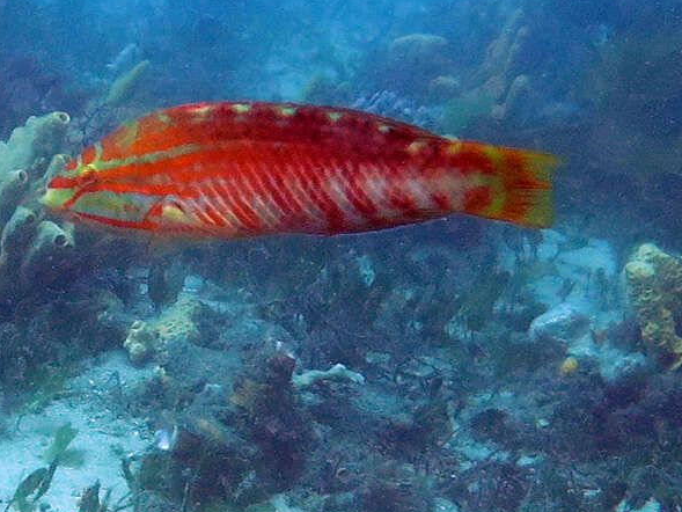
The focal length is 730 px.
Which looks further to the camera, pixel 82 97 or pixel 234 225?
pixel 82 97

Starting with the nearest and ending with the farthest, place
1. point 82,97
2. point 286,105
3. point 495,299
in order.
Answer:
point 286,105
point 495,299
point 82,97

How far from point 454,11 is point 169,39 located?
917 centimetres

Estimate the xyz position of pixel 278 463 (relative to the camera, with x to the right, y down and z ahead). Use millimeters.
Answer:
(-402, 1299, 4713)

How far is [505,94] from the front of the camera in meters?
12.1

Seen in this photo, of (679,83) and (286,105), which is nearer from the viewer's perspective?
(286,105)

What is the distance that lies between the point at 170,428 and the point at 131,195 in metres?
3.28

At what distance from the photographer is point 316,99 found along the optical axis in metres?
12.0

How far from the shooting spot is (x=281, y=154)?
4.94 ft

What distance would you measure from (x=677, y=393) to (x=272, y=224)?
5120 millimetres

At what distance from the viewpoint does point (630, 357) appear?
6.55 metres

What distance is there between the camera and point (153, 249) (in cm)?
162

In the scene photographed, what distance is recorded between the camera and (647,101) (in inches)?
414

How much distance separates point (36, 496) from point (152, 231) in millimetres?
2996

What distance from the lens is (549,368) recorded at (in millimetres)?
6451

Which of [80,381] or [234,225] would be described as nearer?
[234,225]

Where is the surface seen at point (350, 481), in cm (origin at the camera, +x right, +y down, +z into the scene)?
(5, 140, 475)

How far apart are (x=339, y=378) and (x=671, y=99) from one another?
7528 mm

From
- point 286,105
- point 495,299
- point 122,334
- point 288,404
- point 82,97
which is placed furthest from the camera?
point 82,97

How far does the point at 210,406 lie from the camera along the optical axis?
4.72 metres

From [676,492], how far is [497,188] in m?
4.14

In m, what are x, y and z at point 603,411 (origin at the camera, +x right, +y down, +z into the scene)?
(1.97, 1.16, 5.88)

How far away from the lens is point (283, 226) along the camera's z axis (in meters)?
1.57
